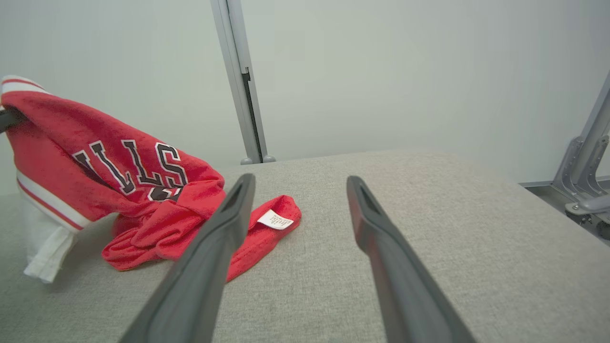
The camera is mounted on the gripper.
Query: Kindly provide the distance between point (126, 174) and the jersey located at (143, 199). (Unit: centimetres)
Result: Approximately 3.1 centimetres.
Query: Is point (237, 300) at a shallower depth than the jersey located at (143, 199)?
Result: yes
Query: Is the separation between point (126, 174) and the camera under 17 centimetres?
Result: no
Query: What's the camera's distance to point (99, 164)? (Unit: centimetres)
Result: About 21.5 centimetres from the camera.
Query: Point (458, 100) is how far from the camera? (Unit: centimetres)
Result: Looks like 63.8 centimetres.
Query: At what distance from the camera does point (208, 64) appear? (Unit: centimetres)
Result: Maybe 58.7 centimetres.
